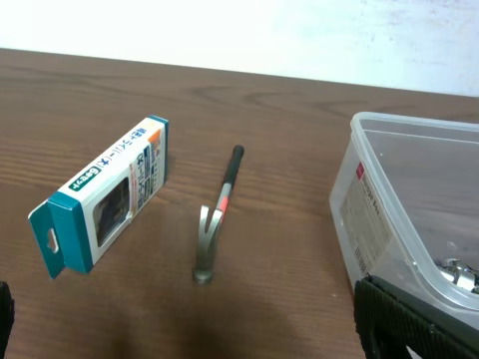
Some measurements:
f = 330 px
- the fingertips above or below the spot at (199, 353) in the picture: above
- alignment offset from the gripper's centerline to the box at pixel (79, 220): left: 79 mm; down: 52 mm
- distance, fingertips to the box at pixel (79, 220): 151 mm
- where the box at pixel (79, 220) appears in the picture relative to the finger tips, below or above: above
